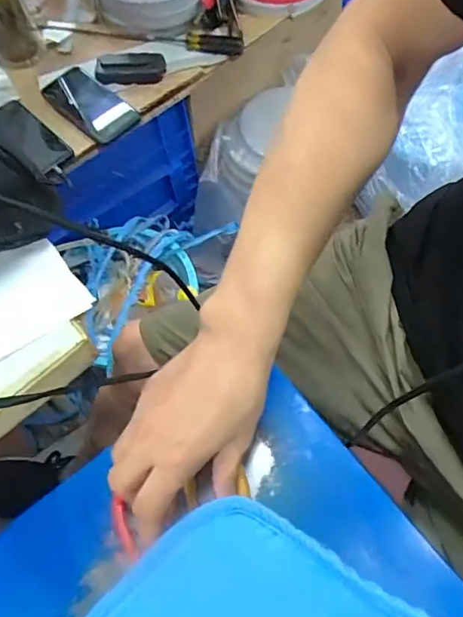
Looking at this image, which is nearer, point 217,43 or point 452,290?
point 452,290

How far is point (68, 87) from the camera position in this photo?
2.994ft

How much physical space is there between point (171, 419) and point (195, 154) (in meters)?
0.801

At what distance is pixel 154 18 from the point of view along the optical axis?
85.1 cm

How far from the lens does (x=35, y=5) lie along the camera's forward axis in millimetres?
905

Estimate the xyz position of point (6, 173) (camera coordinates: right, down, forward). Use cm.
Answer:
(-16.0, -9.7, 38.0)

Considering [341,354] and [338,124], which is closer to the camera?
[338,124]

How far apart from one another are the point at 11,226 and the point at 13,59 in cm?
63.2

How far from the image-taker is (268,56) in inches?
39.31

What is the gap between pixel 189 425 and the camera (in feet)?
1.173

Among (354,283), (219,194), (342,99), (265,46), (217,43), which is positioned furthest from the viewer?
(219,194)

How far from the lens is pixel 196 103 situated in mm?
938

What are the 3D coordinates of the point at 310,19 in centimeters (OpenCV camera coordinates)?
(15.5, -56.4, 100.9)

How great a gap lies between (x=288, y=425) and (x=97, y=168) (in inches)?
25.93

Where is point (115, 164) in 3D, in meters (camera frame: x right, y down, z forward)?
(-0.205, -0.256, 0.941)

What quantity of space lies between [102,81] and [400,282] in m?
0.614

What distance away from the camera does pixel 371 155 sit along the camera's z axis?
361mm

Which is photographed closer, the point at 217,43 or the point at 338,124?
the point at 338,124

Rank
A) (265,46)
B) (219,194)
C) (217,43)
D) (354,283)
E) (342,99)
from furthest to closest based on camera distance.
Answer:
(219,194) > (265,46) > (217,43) > (354,283) > (342,99)

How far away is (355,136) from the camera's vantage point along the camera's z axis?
0.351 meters

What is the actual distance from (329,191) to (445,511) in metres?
0.317

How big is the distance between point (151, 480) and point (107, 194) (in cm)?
72.0

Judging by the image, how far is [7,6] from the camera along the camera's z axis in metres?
0.815
